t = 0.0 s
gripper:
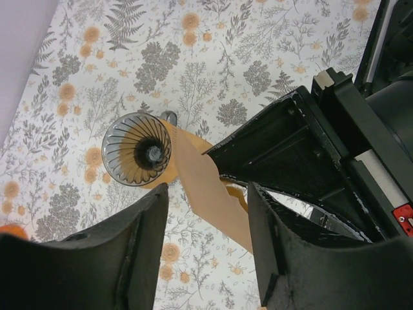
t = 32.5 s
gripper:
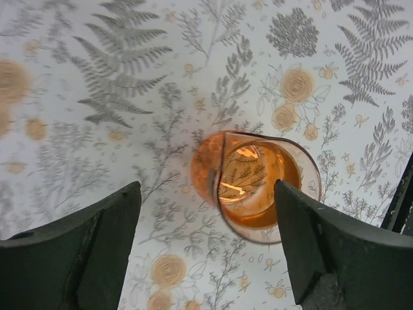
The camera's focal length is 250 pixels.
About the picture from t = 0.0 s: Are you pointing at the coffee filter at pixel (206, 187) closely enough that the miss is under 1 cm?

No

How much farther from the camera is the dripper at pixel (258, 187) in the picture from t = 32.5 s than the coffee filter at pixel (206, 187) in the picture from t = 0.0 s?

12 cm

